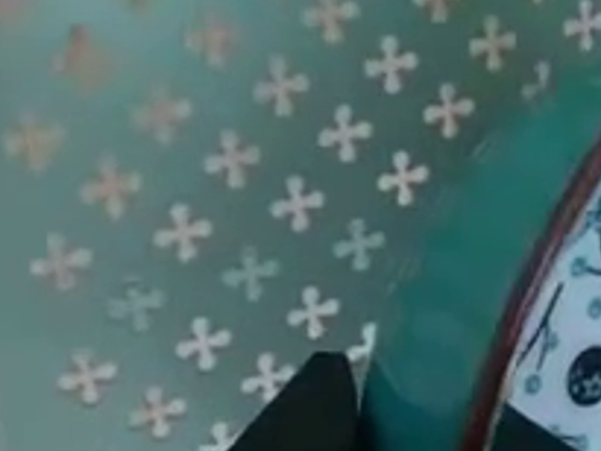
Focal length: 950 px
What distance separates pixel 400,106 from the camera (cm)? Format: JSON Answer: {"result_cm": 29}
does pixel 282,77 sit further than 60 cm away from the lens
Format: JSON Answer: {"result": false}
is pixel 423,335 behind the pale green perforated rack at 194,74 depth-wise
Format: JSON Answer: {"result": false}
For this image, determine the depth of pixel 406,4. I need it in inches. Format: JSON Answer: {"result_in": 11}
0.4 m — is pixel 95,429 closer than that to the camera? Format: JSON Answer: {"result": true}
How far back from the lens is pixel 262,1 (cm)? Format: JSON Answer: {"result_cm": 26}
